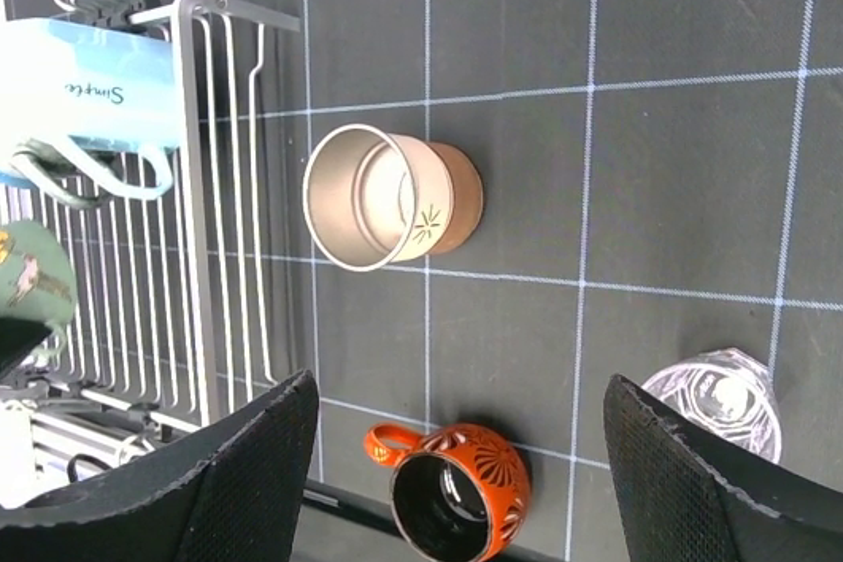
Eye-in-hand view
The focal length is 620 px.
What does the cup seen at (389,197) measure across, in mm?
Looks like 65 millimeters.

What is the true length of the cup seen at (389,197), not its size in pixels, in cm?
Around 10.4 centimeters, longest side.

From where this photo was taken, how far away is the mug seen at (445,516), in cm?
It's 40.1 centimeters away.

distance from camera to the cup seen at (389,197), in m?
Maybe 0.398 meters.

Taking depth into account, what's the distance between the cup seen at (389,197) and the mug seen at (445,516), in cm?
Close to 20.8 centimeters.

